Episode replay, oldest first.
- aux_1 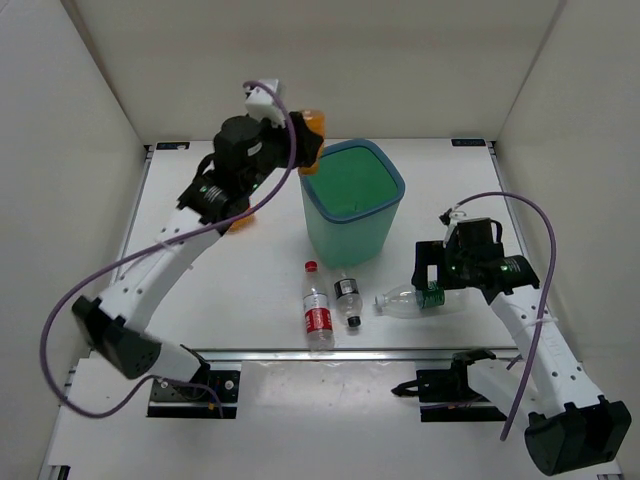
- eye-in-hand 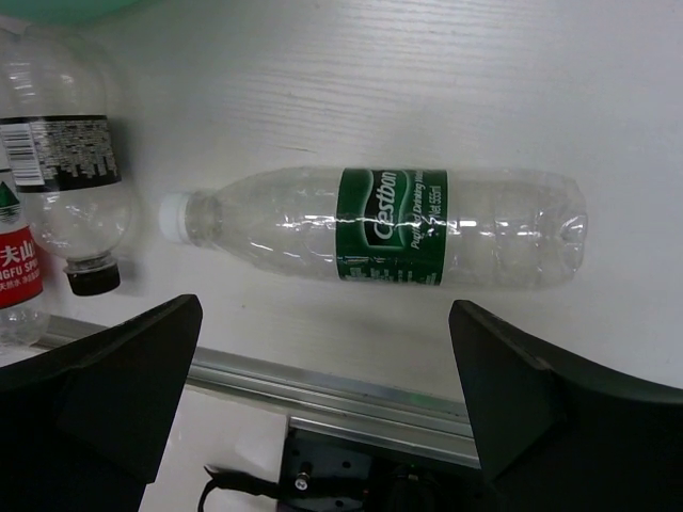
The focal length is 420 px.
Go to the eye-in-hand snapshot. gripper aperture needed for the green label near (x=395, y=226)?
0.054 m
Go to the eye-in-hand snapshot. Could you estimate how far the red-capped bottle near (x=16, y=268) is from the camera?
0.279 m
